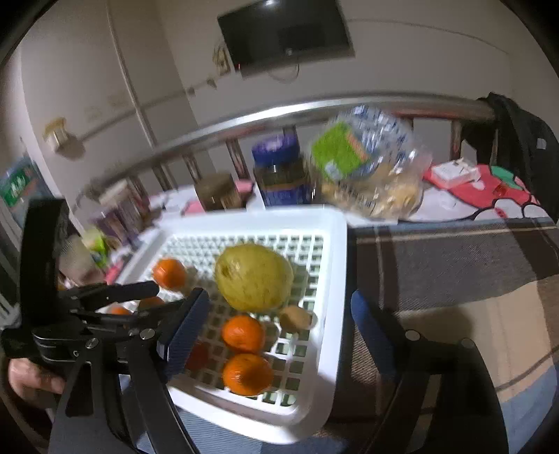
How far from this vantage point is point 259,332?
16.2 centimetres

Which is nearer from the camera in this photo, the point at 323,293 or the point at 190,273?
the point at 323,293

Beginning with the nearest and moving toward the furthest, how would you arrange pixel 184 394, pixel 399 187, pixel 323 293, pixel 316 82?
pixel 184 394, pixel 323 293, pixel 399 187, pixel 316 82

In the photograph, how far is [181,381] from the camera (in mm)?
156

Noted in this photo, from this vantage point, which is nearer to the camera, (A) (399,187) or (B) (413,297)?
(B) (413,297)

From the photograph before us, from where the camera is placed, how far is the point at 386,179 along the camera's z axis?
25.4cm

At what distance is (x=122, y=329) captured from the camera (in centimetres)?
9.3

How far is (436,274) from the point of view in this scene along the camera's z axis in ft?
0.61

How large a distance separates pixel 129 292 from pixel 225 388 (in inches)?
5.32

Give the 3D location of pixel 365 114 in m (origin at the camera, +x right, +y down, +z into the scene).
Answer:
(0.111, -0.151, 0.225)

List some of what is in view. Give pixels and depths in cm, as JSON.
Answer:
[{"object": "large yellow-green fruit", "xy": [253, 277], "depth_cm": 16.6}, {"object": "white slotted tray", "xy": [332, 279], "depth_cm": 18.8}, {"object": "checked cloth", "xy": [454, 262], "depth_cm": 18.7}]

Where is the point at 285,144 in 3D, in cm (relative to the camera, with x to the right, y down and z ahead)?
(0.9, -11.2, 25.4)

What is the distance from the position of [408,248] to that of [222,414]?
256 millimetres

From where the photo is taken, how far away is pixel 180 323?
0.08 metres

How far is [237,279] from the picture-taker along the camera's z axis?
0.541 ft

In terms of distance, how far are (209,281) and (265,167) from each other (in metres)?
0.16

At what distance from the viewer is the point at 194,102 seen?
137.5cm

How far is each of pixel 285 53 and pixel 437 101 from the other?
3.695 ft
